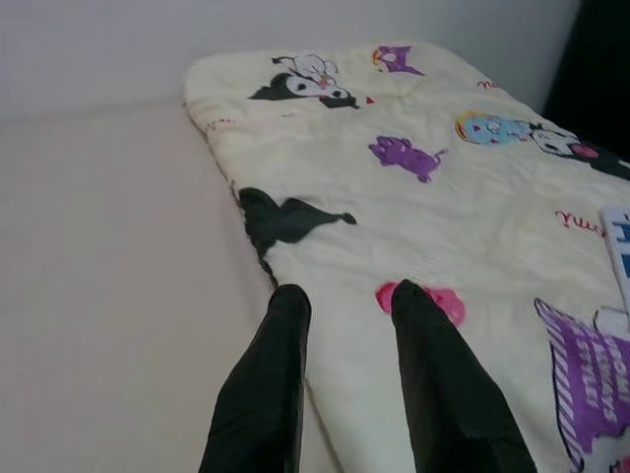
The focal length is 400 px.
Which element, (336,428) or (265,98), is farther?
(265,98)

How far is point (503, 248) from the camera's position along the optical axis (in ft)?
1.431

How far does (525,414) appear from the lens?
279 mm

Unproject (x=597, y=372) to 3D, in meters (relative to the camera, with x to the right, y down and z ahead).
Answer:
(0.209, 0.103, 0.304)

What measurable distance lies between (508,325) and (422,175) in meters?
0.270

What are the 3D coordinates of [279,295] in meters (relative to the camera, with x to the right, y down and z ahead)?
(-0.010, 0.015, 0.102)

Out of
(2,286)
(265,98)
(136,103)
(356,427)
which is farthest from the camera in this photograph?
(136,103)

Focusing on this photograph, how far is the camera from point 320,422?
0.326 meters

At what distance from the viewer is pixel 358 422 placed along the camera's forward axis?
27.4 centimetres

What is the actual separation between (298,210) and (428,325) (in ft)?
1.262

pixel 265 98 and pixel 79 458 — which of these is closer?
pixel 79 458

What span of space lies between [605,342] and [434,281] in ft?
0.465

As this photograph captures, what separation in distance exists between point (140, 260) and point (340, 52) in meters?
0.640

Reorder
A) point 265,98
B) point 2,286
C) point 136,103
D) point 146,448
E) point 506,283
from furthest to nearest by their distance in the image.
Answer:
point 136,103, point 265,98, point 2,286, point 506,283, point 146,448

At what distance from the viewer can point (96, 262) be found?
47.0cm

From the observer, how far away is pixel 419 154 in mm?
595

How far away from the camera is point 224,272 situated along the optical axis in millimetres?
455

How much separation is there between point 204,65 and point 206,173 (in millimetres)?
292

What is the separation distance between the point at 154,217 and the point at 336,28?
611mm

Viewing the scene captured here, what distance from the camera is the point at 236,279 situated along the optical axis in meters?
0.446

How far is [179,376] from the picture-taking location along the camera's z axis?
1.173ft

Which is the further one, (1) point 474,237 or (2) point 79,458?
(1) point 474,237

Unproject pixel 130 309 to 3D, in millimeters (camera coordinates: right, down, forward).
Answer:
(-197, 76, 416)
